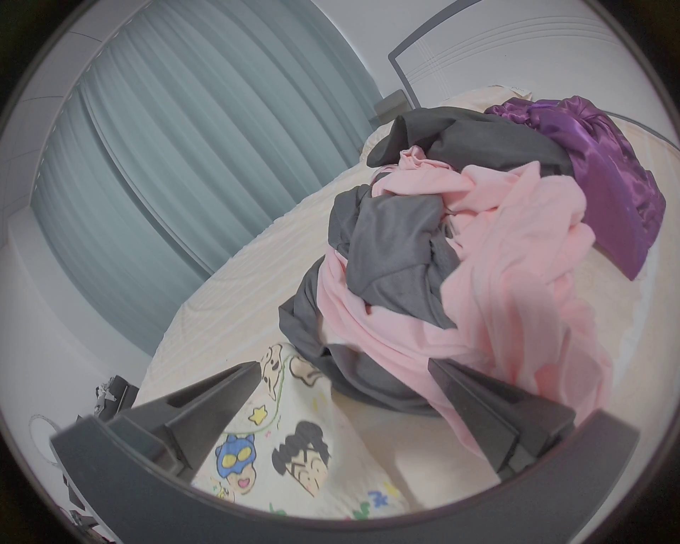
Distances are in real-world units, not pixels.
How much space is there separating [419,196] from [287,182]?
1135 millimetres

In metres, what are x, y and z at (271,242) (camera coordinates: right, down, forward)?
(-0.237, -0.105, 0.619)

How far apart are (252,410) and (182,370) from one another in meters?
0.36

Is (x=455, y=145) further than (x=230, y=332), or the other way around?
(x=230, y=332)

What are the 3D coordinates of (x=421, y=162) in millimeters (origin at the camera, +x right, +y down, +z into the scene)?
(77, -101, 146)

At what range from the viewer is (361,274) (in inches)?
4.65

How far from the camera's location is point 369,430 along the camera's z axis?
0.318ft

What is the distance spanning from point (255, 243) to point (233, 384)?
2.776 feet

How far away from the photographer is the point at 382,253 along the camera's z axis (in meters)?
0.11

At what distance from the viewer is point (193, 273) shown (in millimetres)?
1154

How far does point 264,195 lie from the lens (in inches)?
41.78

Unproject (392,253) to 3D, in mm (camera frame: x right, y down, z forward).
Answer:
(32, -11, 106)

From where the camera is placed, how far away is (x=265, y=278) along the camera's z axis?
1.302ft

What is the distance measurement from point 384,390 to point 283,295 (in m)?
0.22

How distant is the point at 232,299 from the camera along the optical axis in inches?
17.06

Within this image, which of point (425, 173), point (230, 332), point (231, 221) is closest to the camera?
point (425, 173)

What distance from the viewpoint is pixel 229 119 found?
78.7 centimetres

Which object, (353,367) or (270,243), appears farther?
(270,243)

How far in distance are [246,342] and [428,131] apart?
349mm

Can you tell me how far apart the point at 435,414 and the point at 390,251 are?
0.10m

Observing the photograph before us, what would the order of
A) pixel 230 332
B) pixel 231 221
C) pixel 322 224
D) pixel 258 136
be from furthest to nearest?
pixel 231 221 > pixel 258 136 > pixel 322 224 > pixel 230 332

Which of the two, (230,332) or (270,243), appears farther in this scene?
(270,243)

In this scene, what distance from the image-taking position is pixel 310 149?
1.01 m
